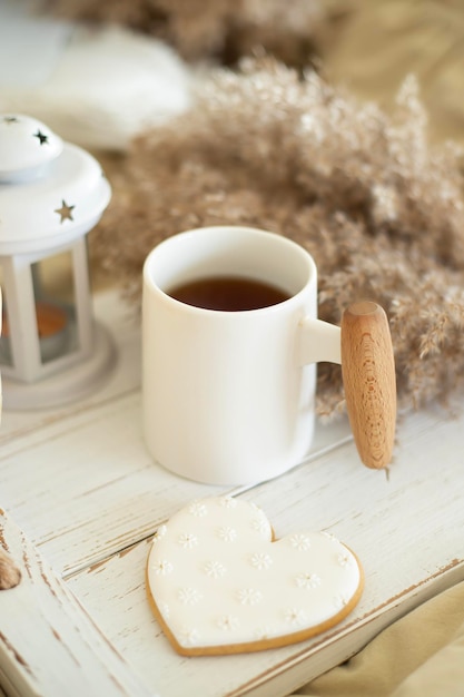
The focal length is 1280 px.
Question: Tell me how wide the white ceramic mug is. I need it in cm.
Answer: 9.4 cm

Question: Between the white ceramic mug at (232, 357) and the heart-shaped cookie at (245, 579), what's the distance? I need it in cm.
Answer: 10.2 cm

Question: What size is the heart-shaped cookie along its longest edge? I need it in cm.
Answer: 9.6 cm

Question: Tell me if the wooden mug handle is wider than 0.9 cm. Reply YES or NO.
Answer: YES

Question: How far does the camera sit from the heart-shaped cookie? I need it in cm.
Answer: 57.3 cm

